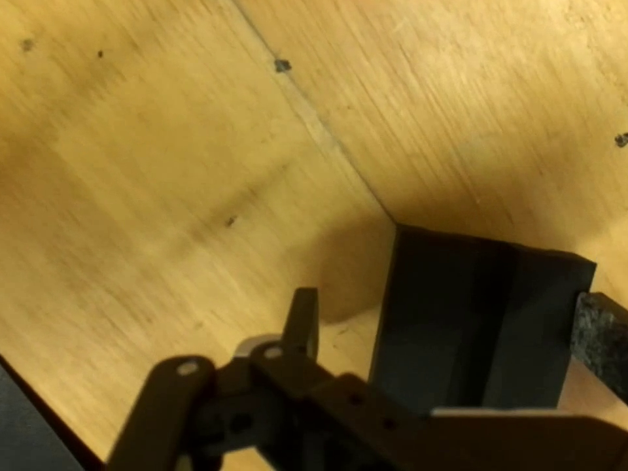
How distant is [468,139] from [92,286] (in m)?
0.139

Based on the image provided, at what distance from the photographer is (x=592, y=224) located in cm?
15.5

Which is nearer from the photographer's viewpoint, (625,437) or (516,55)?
(625,437)

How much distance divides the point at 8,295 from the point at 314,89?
0.130 m

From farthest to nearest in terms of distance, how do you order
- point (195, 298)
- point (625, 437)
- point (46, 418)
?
point (46, 418), point (195, 298), point (625, 437)

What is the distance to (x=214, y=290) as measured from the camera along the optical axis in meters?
0.173

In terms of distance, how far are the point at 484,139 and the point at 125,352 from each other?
5.79 inches

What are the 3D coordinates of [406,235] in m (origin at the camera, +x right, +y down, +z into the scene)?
(0.029, 0.000, 0.150)

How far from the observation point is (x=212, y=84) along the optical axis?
158mm

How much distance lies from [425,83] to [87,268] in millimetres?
132

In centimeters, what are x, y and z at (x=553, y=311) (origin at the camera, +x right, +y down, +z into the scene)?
(7.8, 2.5, 15.0)

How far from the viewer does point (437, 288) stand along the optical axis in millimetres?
151

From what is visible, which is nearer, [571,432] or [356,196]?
[571,432]

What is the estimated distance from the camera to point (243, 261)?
17.0cm

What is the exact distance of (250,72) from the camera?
15.6 cm

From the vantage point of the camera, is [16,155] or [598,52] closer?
[598,52]

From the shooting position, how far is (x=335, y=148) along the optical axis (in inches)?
6.23

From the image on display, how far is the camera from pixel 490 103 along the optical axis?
5.93 inches

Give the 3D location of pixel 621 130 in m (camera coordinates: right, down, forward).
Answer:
(0.100, -0.034, 0.148)

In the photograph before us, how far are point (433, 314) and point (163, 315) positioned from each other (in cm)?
9.5

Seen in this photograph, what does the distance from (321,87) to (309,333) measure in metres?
0.078

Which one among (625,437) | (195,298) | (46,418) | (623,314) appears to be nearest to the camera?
(625,437)

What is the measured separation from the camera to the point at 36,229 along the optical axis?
17.4 cm
